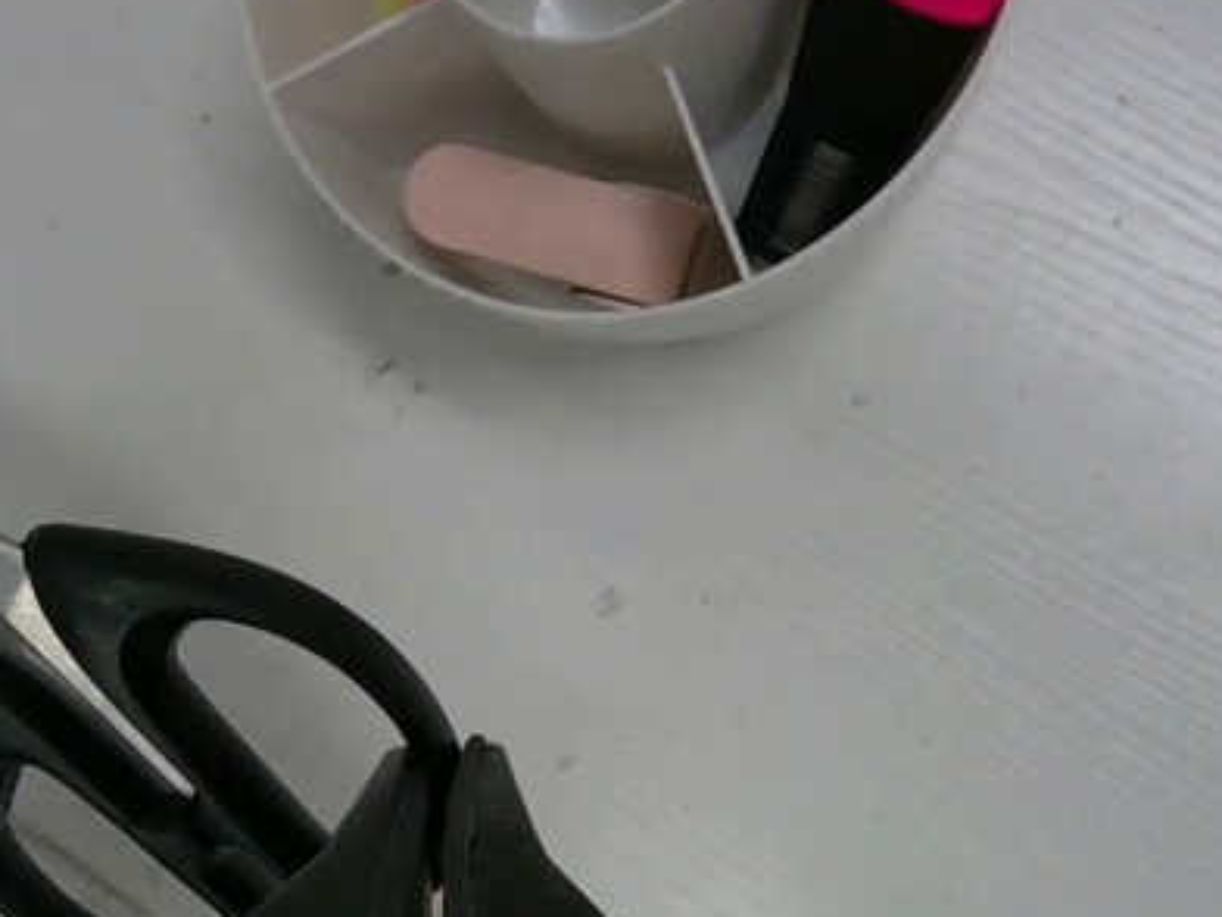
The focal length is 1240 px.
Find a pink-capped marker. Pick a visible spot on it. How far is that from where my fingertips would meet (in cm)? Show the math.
Where the fingertips would meet: pixel (451, 773), depth ≈ 14.9 cm
Pink-capped marker: pixel (902, 26), depth ≈ 21.3 cm
Ahead = object depth − fingertip depth = 21.3 − 14.9 = 6.4 cm
Right of the fingertips ≈ 7.6 cm
Down from the fingertips ≈ -12.2 cm
Total distance = √(ahead² + right² + down²) = √(6.4² + 7.6² + (-12.2)²) = 15.7 cm
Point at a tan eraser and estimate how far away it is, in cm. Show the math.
Pixel: (625, 244)
Opposite edges: (406, 188), (693, 260)
Size in pixels = √((693 − 406)² + (260 − 188)²) = 296 px
True size ≈ 6.3 cm
Depth = focal length × true size ÷ size in pixels = 1240 × 6.3 ÷ 296 = 26.4 cm
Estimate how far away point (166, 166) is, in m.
0.348
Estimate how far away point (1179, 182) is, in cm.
28.6
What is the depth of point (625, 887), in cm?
34.2
